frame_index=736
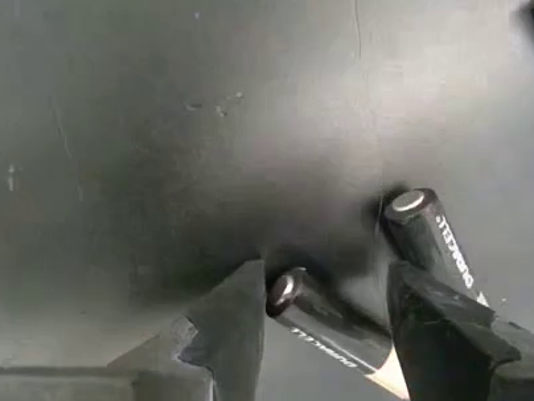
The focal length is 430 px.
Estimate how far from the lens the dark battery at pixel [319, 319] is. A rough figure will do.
roughly 0.10 meters
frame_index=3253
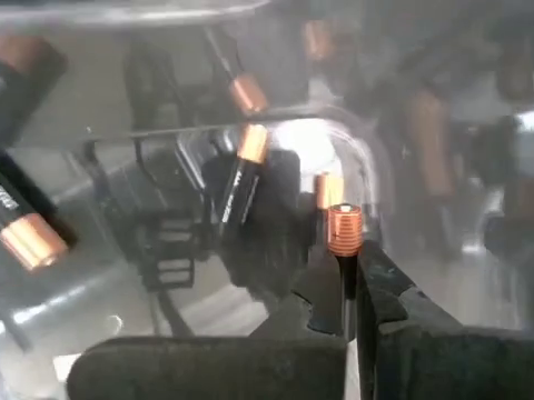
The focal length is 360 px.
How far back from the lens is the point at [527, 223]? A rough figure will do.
roughly 0.16 meters
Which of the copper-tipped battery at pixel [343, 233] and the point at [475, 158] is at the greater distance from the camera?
the point at [475, 158]
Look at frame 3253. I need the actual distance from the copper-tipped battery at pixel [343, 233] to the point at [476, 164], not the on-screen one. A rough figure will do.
roughly 0.09 meters
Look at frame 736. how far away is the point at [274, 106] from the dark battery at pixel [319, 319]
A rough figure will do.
roughly 0.05 meters
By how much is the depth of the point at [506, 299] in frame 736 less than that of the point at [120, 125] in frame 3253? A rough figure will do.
0.02 meters
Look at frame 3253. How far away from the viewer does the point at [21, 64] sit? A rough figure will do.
roughly 0.14 meters
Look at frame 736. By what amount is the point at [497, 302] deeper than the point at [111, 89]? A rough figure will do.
roughly 0.03 meters
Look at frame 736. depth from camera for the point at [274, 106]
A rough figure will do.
roughly 0.10 meters
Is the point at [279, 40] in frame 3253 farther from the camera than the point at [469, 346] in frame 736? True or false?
true
